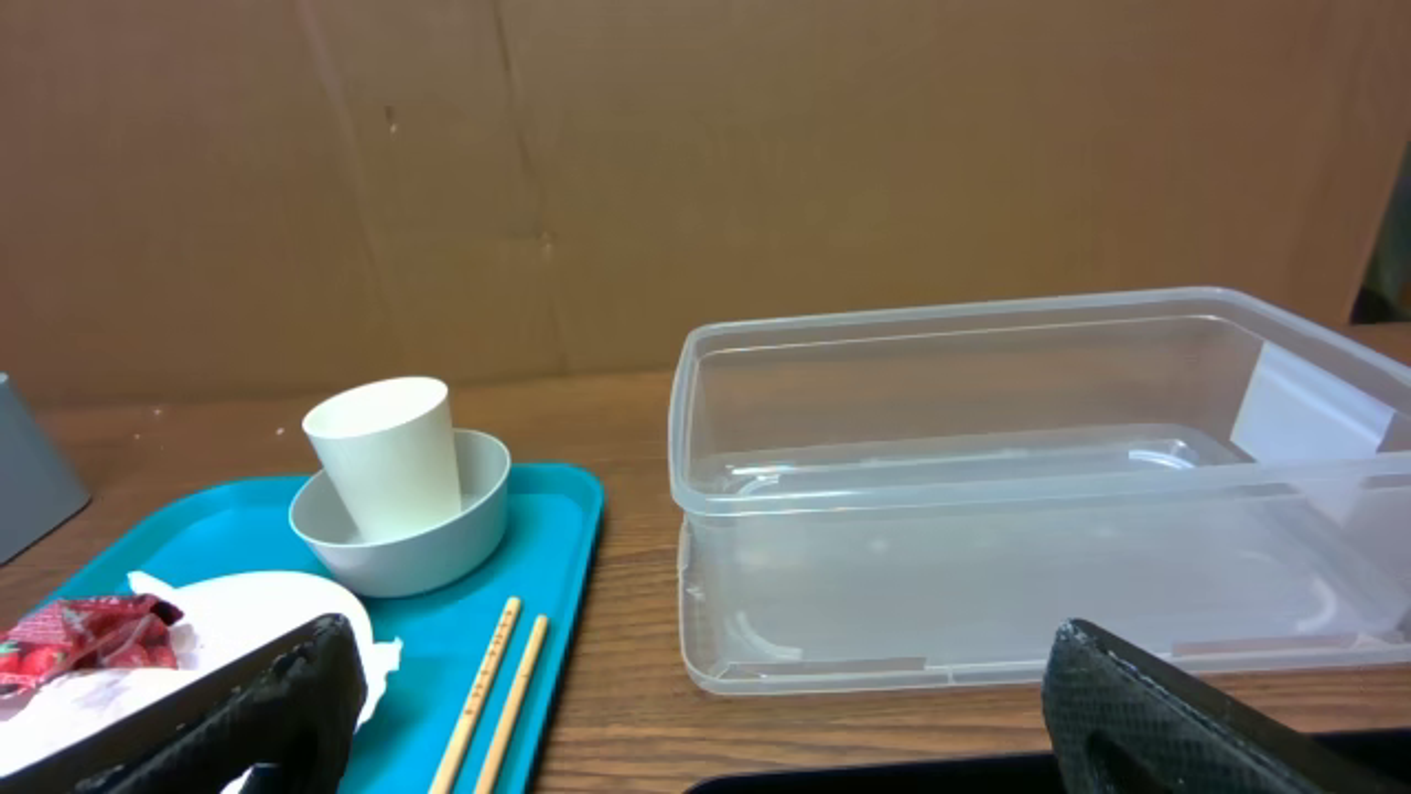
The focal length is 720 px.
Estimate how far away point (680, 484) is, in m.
0.278
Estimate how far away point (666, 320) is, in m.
0.629
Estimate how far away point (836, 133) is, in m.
0.550
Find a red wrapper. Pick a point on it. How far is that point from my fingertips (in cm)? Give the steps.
Where the fingertips would meet: at (697, 657), depth ≈ 9.5 cm
Red wrapper: at (91, 631), depth ≈ 32.8 cm
Ahead = object depth - fingertip depth = 32.8 - 9.5 = 23.3 cm
Right of the fingertips ≈ -28.2 cm
Down from the fingertips ≈ 7.5 cm
Straight-line distance = sqrt(ahead^2 + right^2 + down^2) = sqrt(23.3^2 + (-28.2)^2 + 7.5^2) = 37.3 cm
